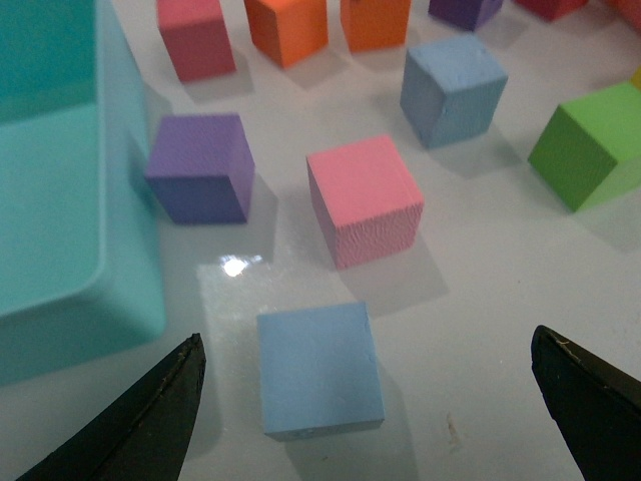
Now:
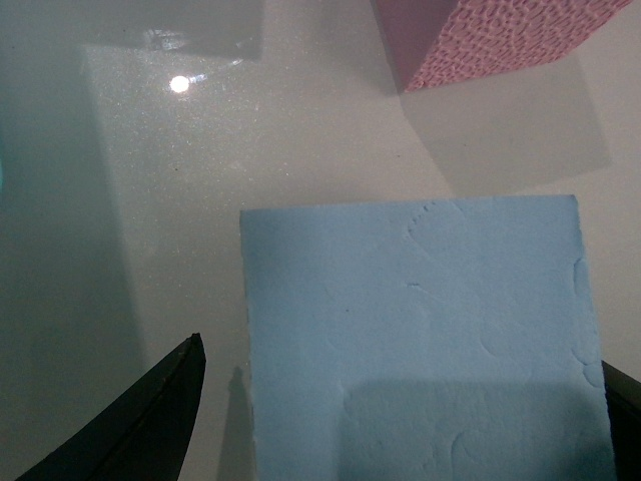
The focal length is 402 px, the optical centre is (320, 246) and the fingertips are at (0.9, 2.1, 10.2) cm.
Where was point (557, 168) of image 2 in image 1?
[421, 297]
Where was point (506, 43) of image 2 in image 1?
[373, 243]
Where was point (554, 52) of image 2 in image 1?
[403, 242]
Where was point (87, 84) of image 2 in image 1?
[198, 280]
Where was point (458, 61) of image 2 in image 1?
[354, 253]
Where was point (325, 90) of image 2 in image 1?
[302, 271]
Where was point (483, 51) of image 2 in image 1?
[365, 246]
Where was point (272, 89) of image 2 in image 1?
[278, 274]
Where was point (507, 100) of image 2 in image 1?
[391, 266]
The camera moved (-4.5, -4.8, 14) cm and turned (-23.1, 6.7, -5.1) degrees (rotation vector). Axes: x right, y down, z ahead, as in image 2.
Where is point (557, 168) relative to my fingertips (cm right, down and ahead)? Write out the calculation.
Same point in image 1: (421, 297)
Lens distortion: small
With the camera's turn undone = (421, 297) rotated by (23.1, -6.7, 5.1) degrees = (376, 139)
Disparity in x = 376 − 557 = -181 px
Pixels from centre = 376 − 320 = 56 px
Depth = (focal length × move right − pixels from centre × move ahead) / disparity = (402 × (-4.5) − 56 × 14) / (-181) = (-1809 − 784) / (-181) = -2593 / (-181) = 14.3 cm
Right of the camera = (x − centre x) × depth / focal length = (557 − 320) × 14.3 / 402 = 8.4 cm
Down from the camera = (y − centre y) × depth / focal length = (168 − 246) × 14.3 / 402 = -2.8 cm
Offset = (right, down, depth) − fingertips = (8.4, -2.8, 14.3) − (0.9, 2.1, 10.2) = (7.5, -4.9, 4.1) cm
Between the fingers? no
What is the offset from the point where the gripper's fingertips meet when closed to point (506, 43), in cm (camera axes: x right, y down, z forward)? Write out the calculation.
Same point in image 1: (373, 243)
Lens distortion: small
With the camera's turn undone = (373, 243) rotated by (23.1, -6.7, 5.1) degrees = (335, 75)
Disparity in x = 335 − 506 = -171 px
Pixels from centre = 335 − 320 = 15 px
Depth = (focal length × move right − pixels from centre × move ahead) / disparity = (402 × (-4.5) − 15 × 14) / (-171) = (-1809 − 210) / (-171) = -2019 / (-171) = 11.8 cm
Right of the camera = (x − centre x) × depth / focal length = (506 − 320) × 11.8 / 402 = 5.5 cm
Down from the camera = (y − centre y) × depth / focal length = (43 − 246) × 11.8 / 402 = -6.0 cm
Offset = (right, down, depth) − fingertips = (5.5, -6.0, 11.8) − (0.9, 2.1, 10.2) = (4.6, -8.1, 1.6) cm
Between the fingers? no
